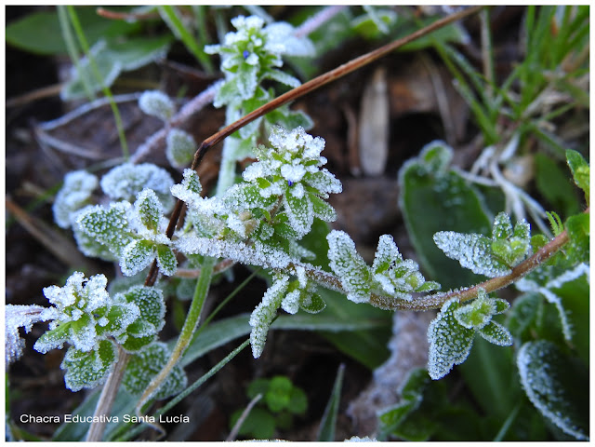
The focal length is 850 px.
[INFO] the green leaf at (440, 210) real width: 14 mm
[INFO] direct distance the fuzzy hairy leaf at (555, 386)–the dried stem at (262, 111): 60 mm
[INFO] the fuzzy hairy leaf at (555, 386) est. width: 9 mm
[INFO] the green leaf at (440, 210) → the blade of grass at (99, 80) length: 64 mm
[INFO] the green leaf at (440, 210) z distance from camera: 151 mm
